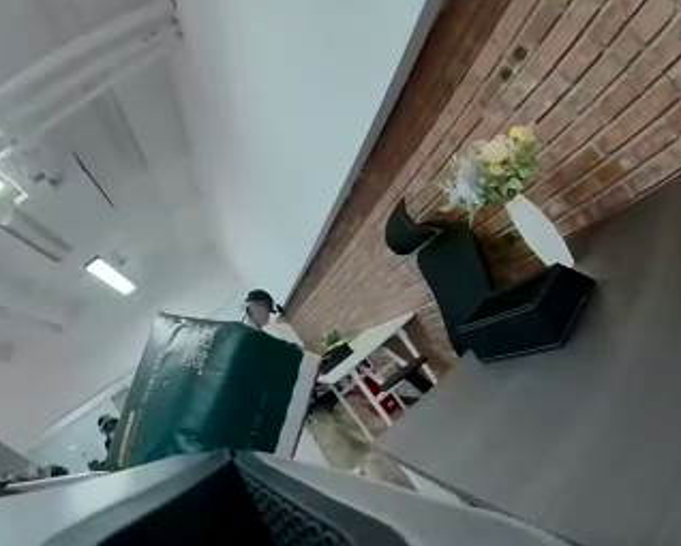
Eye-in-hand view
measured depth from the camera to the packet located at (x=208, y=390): 0.12m.
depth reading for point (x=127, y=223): 2.96m.
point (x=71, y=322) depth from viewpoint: 3.91m.
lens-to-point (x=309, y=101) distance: 1.23m.
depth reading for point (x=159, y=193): 3.02m.
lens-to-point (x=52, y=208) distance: 1.71m.
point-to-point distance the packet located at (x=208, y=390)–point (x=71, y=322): 5.65m.
